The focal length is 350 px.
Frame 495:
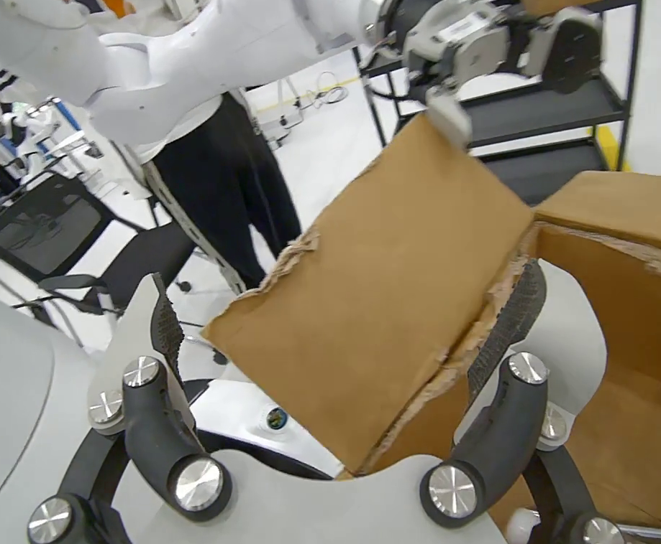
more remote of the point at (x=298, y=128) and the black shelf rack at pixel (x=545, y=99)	The point at (x=298, y=128)
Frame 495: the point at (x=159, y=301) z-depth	11 centimeters
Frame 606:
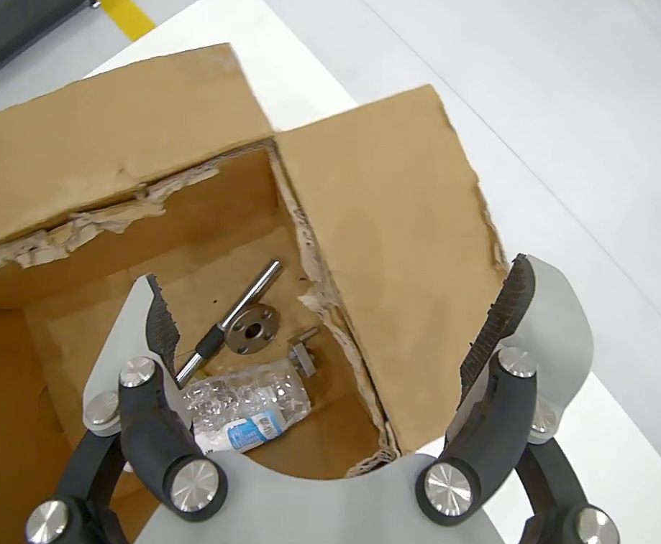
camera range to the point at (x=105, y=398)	9 centimeters
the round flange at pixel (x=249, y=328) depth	36 centimeters
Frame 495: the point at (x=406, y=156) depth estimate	26 centimeters
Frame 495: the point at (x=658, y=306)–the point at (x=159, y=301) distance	31 centimeters
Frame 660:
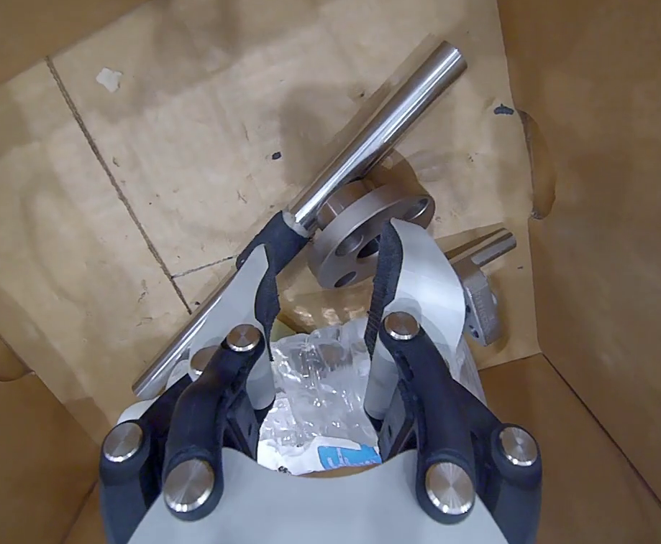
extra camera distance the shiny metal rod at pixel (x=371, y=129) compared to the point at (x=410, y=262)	3 centimeters
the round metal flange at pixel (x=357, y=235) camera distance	13 centimeters
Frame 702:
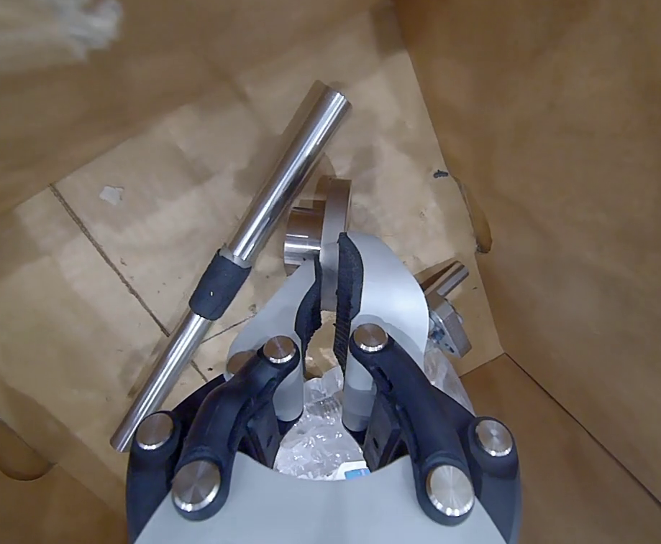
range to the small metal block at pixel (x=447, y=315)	19 centimeters
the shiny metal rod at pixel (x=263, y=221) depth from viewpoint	16 centimeters
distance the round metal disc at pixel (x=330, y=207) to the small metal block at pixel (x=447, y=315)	10 centimeters
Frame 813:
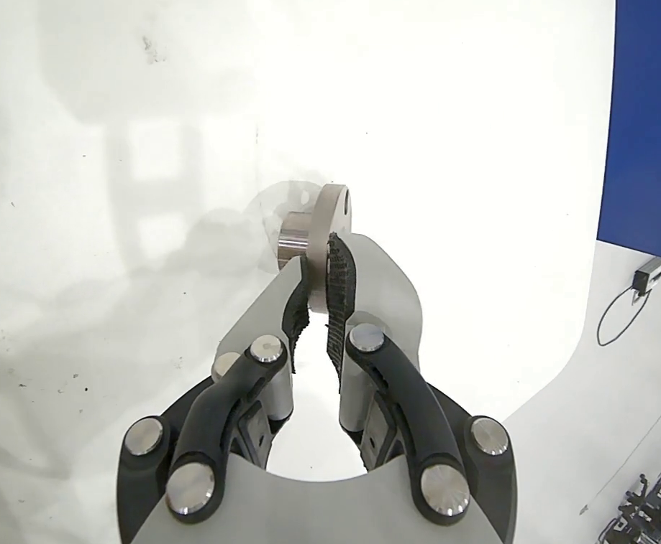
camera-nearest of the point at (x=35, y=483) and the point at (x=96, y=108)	The point at (x=96, y=108)
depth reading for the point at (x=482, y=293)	25 centimeters
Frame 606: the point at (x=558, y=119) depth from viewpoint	109 centimeters
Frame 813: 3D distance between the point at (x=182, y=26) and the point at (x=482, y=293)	23 centimeters
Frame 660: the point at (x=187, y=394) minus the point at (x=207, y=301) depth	-10 centimeters
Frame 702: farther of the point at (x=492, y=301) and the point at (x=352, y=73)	The point at (x=492, y=301)
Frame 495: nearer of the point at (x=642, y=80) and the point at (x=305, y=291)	The point at (x=305, y=291)
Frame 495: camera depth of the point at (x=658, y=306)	23 centimeters
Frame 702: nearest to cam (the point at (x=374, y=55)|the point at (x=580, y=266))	The point at (x=580, y=266)
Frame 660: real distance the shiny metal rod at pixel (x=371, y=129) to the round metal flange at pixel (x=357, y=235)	4 centimeters
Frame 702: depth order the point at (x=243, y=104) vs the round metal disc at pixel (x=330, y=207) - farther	The point at (x=243, y=104)
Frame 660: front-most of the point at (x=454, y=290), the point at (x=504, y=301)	The point at (x=454, y=290)
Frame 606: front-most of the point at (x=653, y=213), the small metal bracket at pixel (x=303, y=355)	The small metal bracket at pixel (x=303, y=355)
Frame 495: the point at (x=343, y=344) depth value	24 centimeters
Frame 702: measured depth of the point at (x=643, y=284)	9 centimeters
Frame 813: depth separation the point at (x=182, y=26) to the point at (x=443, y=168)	7 centimeters
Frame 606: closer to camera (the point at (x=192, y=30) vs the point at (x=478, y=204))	The point at (x=478, y=204)
